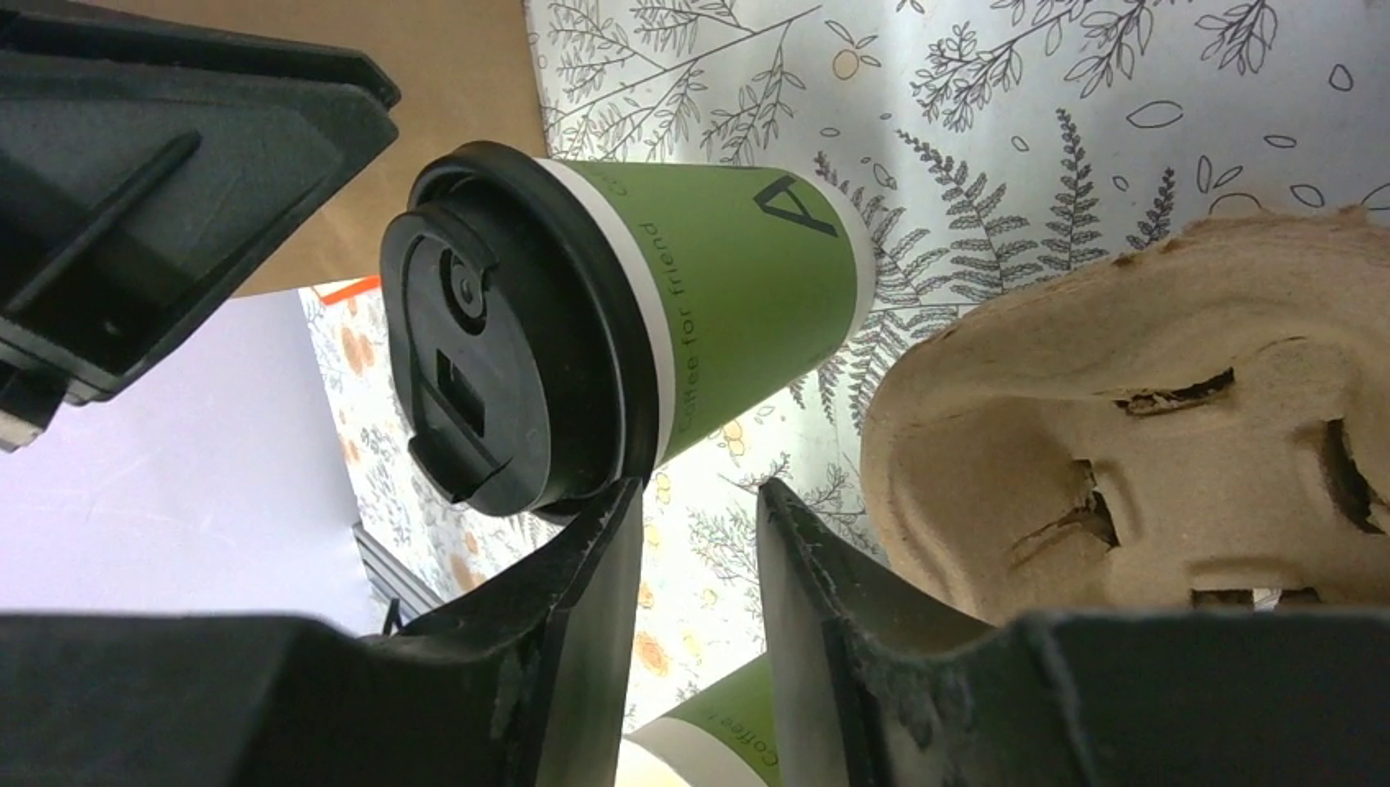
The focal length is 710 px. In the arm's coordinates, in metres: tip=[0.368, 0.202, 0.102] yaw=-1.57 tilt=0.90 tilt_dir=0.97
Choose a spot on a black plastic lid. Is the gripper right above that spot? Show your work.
Black plastic lid: pixel (523, 373)
Spot straight below the gripper: (937, 368)
Offset right in the picture ≈ -0.023 m
Offset up in the picture ≈ 0.027 m
Picture right, in the arm's axes = (cos(yaw), sin(yaw)) = (cos(-1.57), sin(-1.57)) = (0.001, -1.000)
Picture up, in the arm's axes = (-sin(yaw), cos(yaw)) = (1.000, 0.001)
Move = offset right · picture right + offset up · picture up = -0.023 · (0.001, -1.000) + 0.027 · (1.000, 0.001) = (0.027, 0.023) m
Goal = tip + move = (0.368, 0.202) + (0.027, 0.023) = (0.395, 0.225) m
Length of the move = √(0.027² + 0.023²) = 0.035 m
Lined up (within 0.02 m)? 0.035 ≥ 0.02, so no
